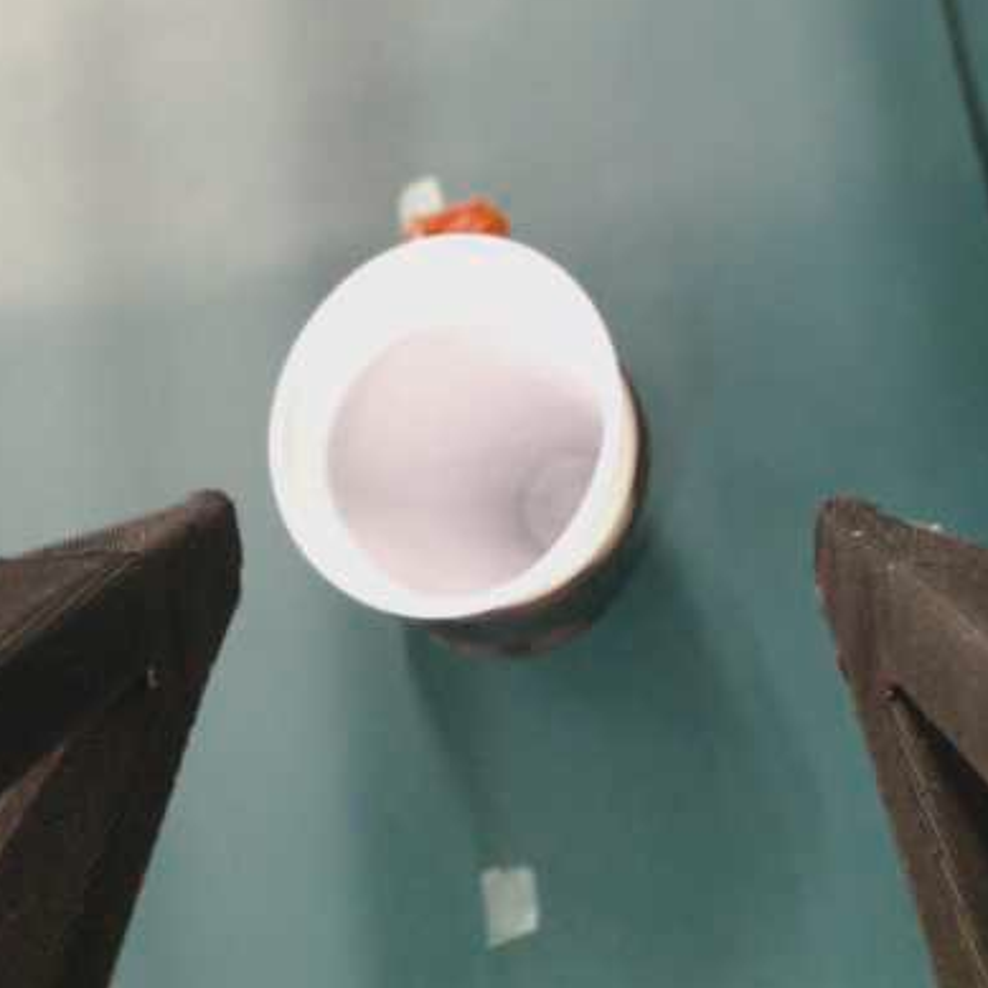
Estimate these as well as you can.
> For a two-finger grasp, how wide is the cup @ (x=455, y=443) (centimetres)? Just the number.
7.8
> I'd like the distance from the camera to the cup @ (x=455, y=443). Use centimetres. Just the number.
37.9
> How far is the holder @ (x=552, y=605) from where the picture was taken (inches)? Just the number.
13.9
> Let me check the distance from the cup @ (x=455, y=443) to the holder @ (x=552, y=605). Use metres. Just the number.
0.051
